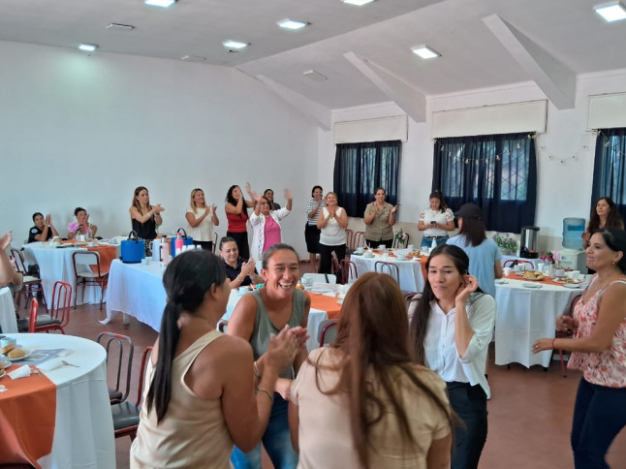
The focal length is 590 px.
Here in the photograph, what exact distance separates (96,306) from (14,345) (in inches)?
190

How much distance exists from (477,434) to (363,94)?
8751 mm

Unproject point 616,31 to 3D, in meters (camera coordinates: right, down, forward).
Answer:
(3.25, -2.17, 6.23)

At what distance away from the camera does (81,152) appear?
9.58 m

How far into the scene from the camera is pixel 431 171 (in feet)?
32.1

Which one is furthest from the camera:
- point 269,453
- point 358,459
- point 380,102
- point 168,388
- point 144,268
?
point 380,102

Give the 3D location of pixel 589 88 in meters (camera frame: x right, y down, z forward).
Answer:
(3.52, -1.85, 7.39)

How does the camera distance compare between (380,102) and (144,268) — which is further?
(380,102)

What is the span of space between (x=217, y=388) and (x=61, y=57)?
9.06 meters

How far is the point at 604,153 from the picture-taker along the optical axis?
7262 mm

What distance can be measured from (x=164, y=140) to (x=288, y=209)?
3177mm

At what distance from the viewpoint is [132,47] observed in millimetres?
9342

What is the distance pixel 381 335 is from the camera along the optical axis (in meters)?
1.45

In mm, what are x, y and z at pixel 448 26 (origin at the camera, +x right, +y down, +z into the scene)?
(1637, -2512, 7105)

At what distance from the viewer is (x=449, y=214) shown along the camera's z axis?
8.10 metres

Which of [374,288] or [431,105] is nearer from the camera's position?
[374,288]

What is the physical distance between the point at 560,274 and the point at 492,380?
1.47 metres

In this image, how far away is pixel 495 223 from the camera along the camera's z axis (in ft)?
28.3

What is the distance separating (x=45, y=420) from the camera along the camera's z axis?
2.73 metres

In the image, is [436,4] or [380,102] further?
[380,102]

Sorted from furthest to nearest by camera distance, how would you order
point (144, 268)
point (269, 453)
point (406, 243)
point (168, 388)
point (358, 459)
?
point (406, 243) > point (144, 268) > point (269, 453) > point (168, 388) > point (358, 459)

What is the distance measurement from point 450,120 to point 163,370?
327 inches

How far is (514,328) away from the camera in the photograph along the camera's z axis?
17.6 ft
